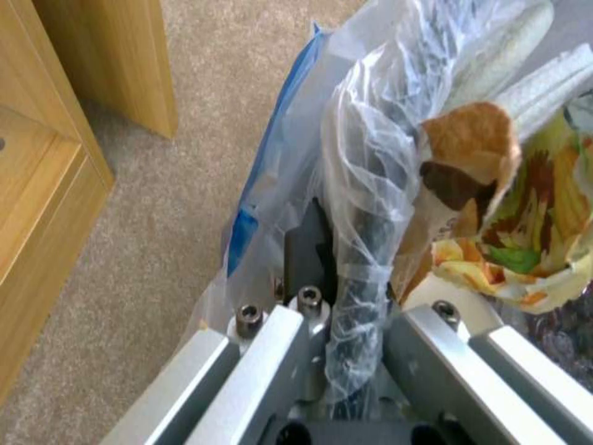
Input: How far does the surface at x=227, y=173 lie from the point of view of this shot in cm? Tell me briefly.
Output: 47.2 centimetres, roughly.
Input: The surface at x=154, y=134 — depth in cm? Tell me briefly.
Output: About 46.5 centimetres.
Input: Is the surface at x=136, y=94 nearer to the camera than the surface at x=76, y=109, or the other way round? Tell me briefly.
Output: The surface at x=76, y=109 is in front.
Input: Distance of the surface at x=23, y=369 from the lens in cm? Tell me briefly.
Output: The surface at x=23, y=369 sits about 33.7 centimetres away.
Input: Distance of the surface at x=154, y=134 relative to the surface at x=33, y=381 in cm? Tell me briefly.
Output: About 28.2 centimetres apart.
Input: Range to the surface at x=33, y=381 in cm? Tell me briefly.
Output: About 33.6 centimetres from the camera.
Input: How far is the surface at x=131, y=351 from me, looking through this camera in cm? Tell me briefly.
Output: About 36.8 centimetres.
